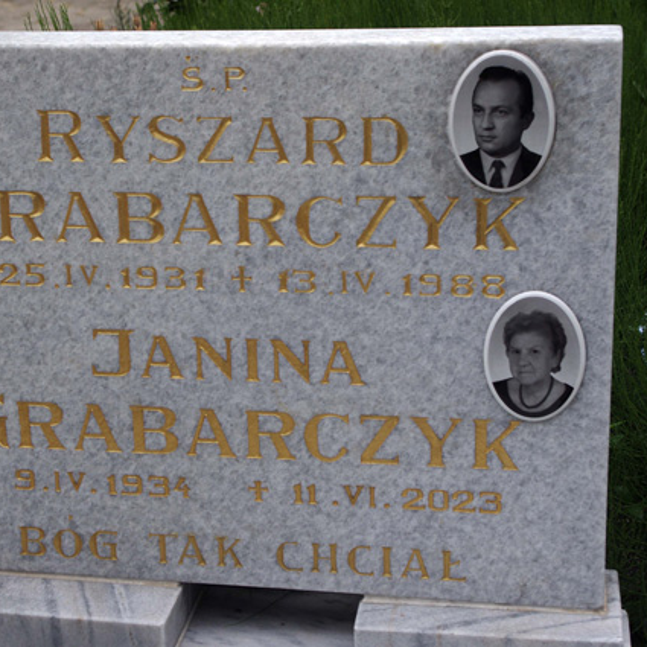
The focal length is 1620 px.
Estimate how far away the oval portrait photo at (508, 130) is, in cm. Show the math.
Opposite edges: (499, 49), (499, 193)
Real size ≈ 14.9 cm
Size in pixels = 193 − 49 = 144 px
Depth = focal length × real size ÷ size in pixels = 1620 × 14.9 ÷ 144 = 167.6 cm
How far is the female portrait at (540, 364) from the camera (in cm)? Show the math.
Opposite edges: (534, 291), (534, 422)
Real size ≈ 14.1 cm
Size in pixels = 422 − 291 = 131 px
Depth = focal length × real size ÷ size in pixels = 1620 × 14.1 ÷ 131 = 174.4 cm
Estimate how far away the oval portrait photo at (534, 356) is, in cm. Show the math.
Opposite edges: (534, 291), (534, 422)
Real size ≈ 14.1 cm
Size in pixels = 422 − 291 = 131 px
Depth = focal length × real size ÷ size in pixels = 1620 × 14.1 ÷ 131 = 174.4 cm
